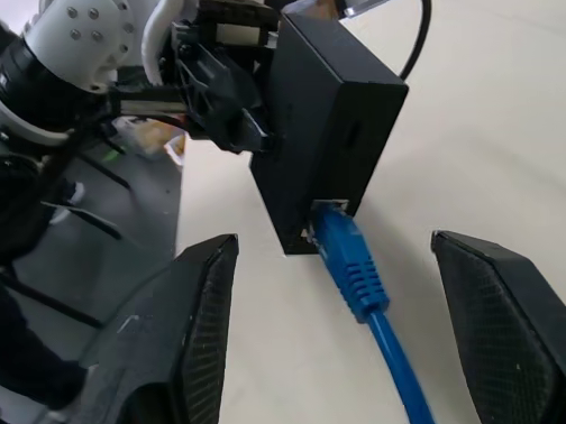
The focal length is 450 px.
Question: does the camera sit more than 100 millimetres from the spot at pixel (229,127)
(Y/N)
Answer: Y

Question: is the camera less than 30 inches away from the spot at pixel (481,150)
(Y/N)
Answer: Y

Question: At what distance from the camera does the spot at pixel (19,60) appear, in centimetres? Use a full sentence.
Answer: The depth of the spot at pixel (19,60) is 25.6 centimetres.

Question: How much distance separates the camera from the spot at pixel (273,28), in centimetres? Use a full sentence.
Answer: The spot at pixel (273,28) lies at roughly 19.1 centimetres from the camera.

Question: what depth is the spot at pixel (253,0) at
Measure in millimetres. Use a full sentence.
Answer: The spot at pixel (253,0) is at a depth of 203 millimetres.

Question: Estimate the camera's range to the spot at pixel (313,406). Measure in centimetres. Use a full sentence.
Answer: From the viewpoint of this photo, the spot at pixel (313,406) is 21.7 centimetres away.

